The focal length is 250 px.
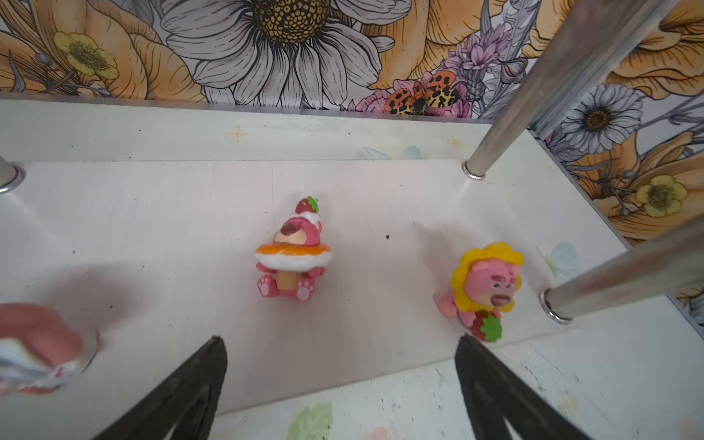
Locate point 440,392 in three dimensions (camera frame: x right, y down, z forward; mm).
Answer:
(92, 158, 231)

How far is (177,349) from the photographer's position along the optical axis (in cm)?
15.9

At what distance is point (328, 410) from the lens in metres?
0.209

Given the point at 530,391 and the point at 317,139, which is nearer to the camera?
the point at 530,391

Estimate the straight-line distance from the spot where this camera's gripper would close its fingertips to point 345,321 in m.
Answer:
0.097

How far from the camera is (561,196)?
0.425 metres

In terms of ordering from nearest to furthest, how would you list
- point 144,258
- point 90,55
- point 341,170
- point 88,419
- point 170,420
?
point 170,420
point 88,419
point 144,258
point 341,170
point 90,55

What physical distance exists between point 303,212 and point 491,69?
48.7cm

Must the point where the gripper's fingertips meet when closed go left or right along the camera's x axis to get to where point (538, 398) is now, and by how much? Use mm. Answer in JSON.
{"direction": "right", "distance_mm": 52}

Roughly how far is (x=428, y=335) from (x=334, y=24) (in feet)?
1.294

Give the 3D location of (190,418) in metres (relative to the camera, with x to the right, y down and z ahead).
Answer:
(-0.048, 0.061, 0.077)

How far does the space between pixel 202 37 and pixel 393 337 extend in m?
0.426

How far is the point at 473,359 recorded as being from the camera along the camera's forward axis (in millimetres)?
86

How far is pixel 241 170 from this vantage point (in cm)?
24.8

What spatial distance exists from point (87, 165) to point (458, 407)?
393mm

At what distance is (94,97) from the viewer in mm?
382

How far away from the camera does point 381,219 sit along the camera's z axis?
0.807 ft

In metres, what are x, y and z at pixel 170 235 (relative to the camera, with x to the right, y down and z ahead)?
(-0.139, 0.018, 0.200)

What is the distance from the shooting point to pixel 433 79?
0.461 metres

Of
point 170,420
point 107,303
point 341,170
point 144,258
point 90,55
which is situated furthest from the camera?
point 90,55

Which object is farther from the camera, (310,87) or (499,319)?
(310,87)

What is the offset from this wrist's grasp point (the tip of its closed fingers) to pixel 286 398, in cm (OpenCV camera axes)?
(-3.5, 5.9, 6.1)

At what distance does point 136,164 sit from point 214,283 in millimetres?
140

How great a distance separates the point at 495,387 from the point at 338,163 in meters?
0.234

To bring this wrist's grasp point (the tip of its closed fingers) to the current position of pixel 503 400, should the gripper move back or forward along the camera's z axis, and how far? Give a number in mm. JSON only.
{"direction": "back", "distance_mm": 23}

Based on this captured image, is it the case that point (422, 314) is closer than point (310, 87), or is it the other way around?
point (422, 314)

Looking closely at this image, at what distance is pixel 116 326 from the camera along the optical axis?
16.0 centimetres
